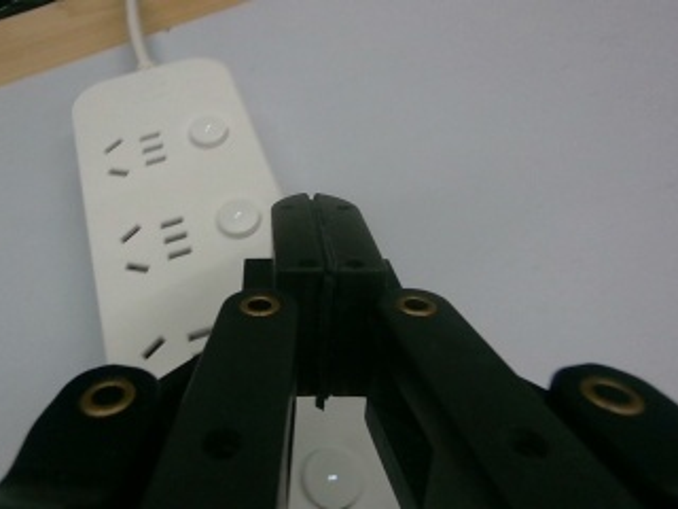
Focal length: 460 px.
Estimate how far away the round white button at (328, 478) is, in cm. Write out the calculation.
Real size: about 1.4 cm
Edge pixels: (304, 478), (361, 478)
Size in the image = 361 - 304 = 57 px
Depth = focal length * real size / size in the image = 460 * 1.4 / 57 = 11.3 cm
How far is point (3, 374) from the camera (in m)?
0.167
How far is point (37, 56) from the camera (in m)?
0.288
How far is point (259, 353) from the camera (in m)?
0.066
